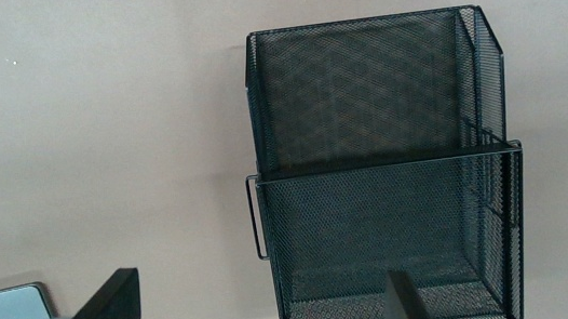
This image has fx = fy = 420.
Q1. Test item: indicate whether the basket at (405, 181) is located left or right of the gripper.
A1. Right!

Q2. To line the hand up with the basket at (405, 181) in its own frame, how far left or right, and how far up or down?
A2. 158 mm to the right, 50 mm down.

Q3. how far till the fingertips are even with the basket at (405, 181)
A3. 370 mm.

